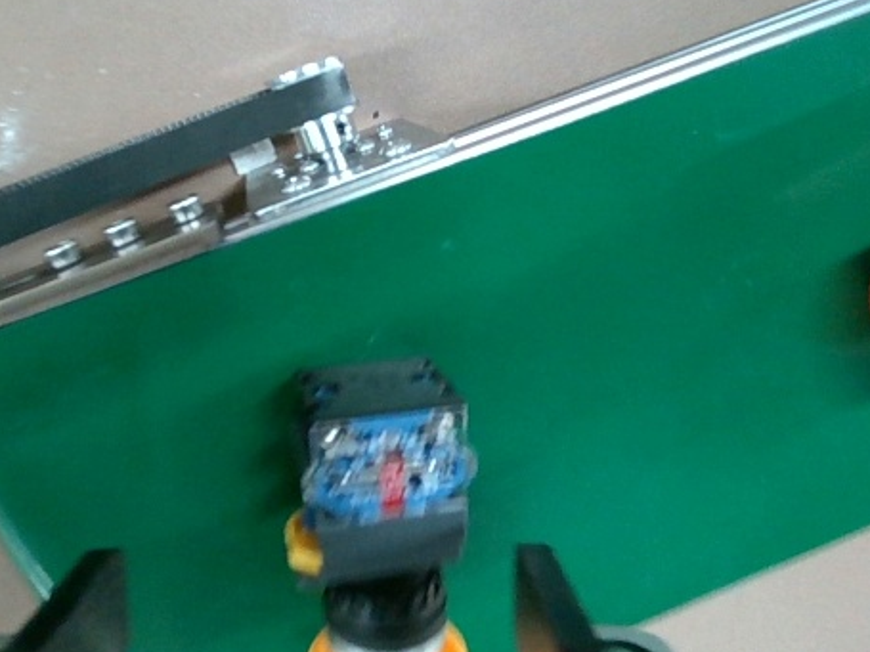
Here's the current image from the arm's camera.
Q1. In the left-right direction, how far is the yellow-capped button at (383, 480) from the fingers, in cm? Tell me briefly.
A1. Laterally, the yellow-capped button at (383, 480) lies away from the gripper tips by 1.3 centimeters right.

